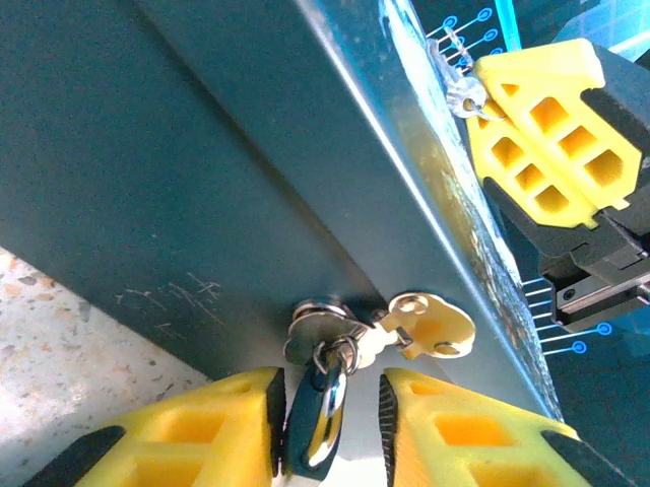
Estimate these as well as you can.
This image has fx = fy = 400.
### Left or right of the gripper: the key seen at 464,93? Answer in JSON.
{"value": "right"}

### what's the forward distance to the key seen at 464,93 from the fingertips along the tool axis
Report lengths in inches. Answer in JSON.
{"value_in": 3.0}

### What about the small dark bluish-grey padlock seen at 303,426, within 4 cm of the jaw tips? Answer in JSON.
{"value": true}

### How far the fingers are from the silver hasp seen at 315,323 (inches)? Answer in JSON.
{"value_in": 0.9}

